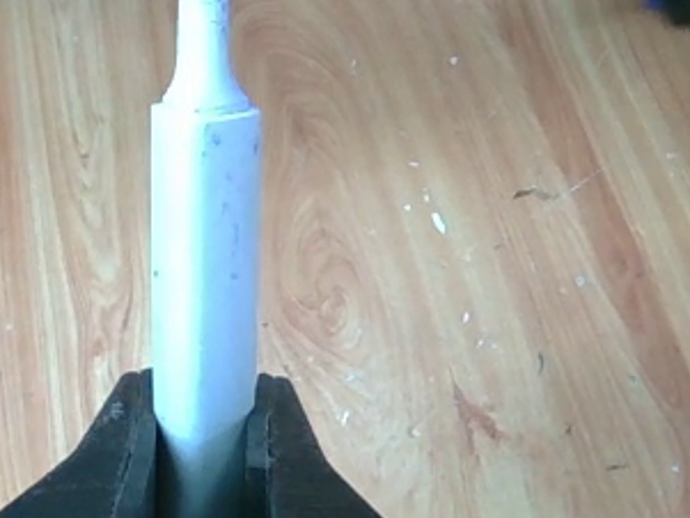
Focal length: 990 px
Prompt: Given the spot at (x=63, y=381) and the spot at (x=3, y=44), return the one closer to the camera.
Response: the spot at (x=63, y=381)

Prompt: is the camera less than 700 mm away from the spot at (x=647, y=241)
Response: yes

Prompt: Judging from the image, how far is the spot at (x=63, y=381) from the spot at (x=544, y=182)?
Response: 193 mm

